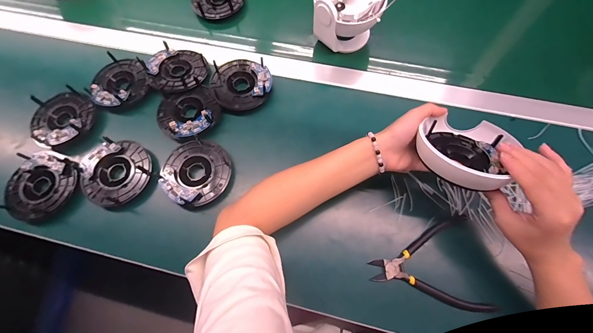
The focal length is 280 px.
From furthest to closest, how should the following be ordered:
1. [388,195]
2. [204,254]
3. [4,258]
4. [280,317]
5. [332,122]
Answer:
[4,258]
[332,122]
[388,195]
[204,254]
[280,317]

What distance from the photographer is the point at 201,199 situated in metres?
0.40

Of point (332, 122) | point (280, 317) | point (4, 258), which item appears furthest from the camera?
point (4, 258)

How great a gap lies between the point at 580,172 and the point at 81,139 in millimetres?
780

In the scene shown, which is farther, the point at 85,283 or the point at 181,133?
the point at 85,283

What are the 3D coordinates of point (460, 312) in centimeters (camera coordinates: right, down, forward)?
(20.5, 18.3, 34.5)

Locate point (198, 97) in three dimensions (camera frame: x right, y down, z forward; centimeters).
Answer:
(-16.1, -11.3, 45.3)

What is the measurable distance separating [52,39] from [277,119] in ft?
1.58

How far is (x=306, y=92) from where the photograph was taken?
0.46 m

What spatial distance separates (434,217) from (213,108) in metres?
0.38

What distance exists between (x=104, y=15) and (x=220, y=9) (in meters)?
0.34

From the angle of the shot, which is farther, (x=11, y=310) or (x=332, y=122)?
(x=11, y=310)

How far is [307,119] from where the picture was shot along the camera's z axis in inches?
17.81

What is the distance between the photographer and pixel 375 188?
0.41 metres

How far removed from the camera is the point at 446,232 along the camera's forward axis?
39.2 centimetres

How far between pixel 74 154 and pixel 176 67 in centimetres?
21.6

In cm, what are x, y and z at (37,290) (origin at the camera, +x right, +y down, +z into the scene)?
(-73.4, 35.2, 78.2)

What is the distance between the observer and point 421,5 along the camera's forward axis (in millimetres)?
780

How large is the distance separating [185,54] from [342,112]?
0.983 ft

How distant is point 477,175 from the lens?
0.28 metres

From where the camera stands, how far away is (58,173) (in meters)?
0.41

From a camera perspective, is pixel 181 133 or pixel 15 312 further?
pixel 15 312

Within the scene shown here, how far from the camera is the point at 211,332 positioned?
0.20m
